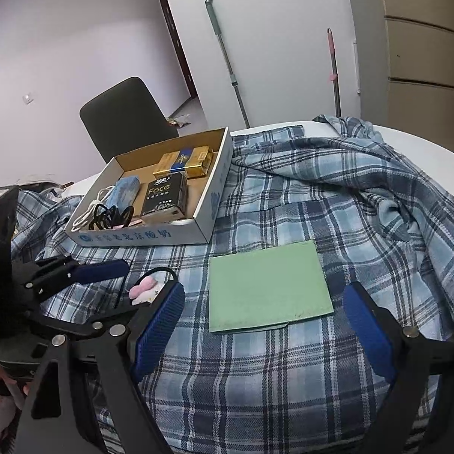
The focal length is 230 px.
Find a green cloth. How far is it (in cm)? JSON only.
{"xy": [267, 287], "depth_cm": 18.3}
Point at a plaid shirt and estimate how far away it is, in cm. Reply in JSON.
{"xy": [393, 214], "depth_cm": 18.1}
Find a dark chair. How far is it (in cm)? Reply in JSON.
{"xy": [126, 116], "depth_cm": 86.3}
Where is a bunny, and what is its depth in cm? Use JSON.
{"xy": [143, 289], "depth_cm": 17.6}
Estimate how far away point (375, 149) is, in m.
0.235
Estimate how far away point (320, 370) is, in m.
0.131
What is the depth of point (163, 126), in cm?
107.2
